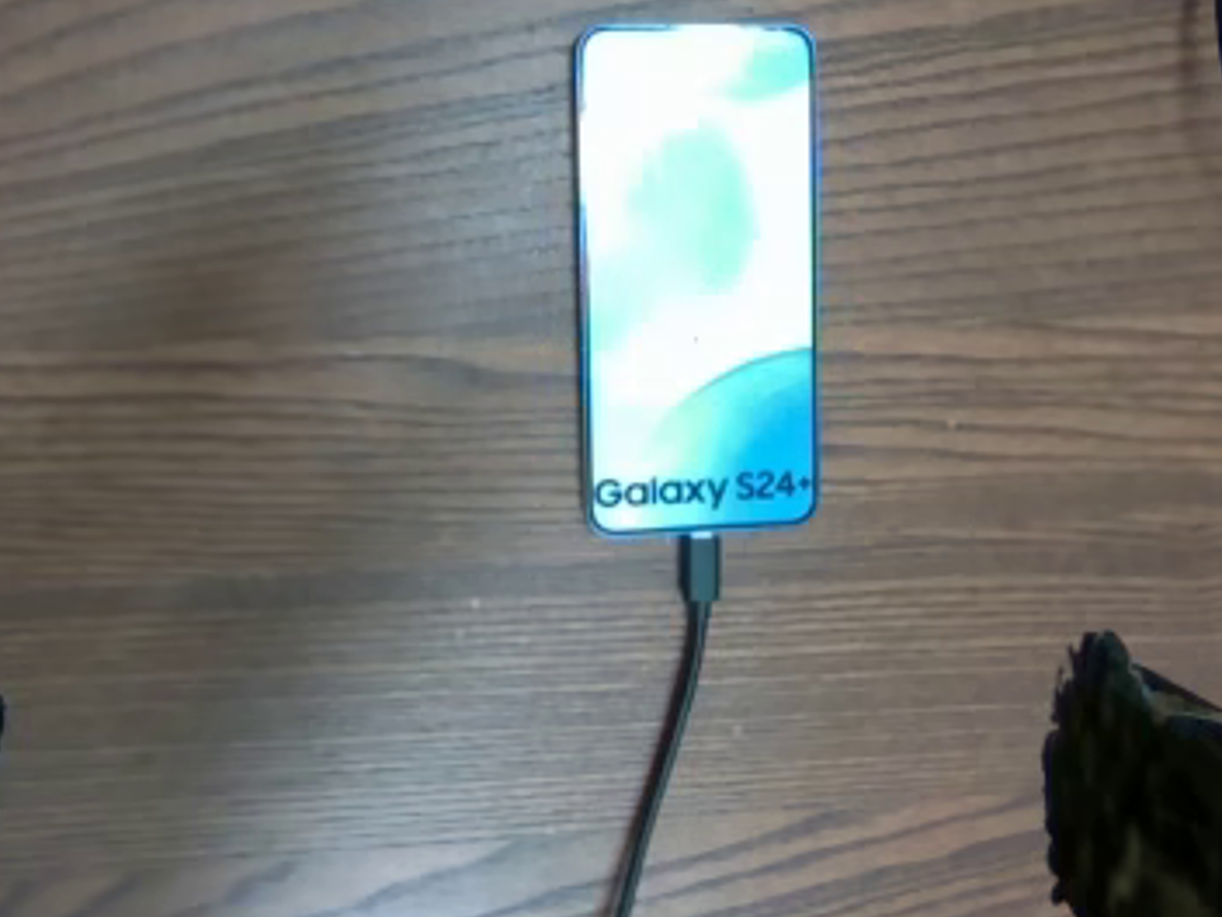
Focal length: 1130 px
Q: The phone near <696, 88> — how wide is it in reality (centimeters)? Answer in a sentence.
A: The breadth of the phone near <696, 88> is about 7.4 centimeters.
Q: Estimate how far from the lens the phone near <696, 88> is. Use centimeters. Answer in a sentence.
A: The depth at the phone near <696, 88> is 34.6 centimeters.
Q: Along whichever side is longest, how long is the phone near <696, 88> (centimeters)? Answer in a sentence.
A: Along its longest axis, the phone near <696, 88> measures 15.6 centimeters.
